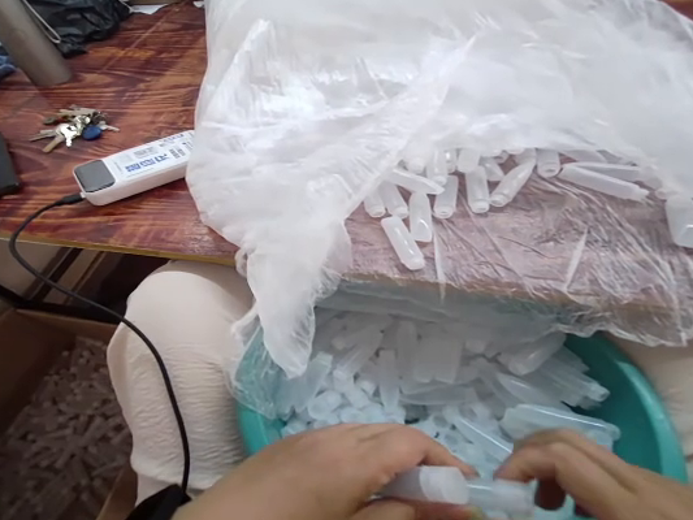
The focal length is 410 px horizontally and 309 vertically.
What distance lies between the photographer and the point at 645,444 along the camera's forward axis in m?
0.339

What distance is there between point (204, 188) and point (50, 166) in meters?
0.238

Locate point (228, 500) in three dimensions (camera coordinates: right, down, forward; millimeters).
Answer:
(-60, 156, 216)

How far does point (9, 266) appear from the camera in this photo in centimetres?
75.4

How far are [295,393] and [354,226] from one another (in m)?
0.201

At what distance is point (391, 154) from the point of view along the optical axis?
26.7 cm

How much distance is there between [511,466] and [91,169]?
0.454 metres

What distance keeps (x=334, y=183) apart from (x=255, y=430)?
9.17 inches

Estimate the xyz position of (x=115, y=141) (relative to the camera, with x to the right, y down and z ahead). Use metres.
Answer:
(-0.288, -0.196, 0.452)

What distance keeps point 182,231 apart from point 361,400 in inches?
10.20

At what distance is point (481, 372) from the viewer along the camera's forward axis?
403 mm

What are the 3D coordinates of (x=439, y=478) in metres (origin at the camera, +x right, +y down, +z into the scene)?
(0.042, 0.139, 0.230)

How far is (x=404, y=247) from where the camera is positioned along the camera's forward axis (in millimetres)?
346

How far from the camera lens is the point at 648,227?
1.249 ft

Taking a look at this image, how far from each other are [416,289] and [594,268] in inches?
5.25

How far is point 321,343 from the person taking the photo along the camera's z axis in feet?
1.318

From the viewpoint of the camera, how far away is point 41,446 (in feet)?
2.716

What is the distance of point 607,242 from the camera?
1.216 ft
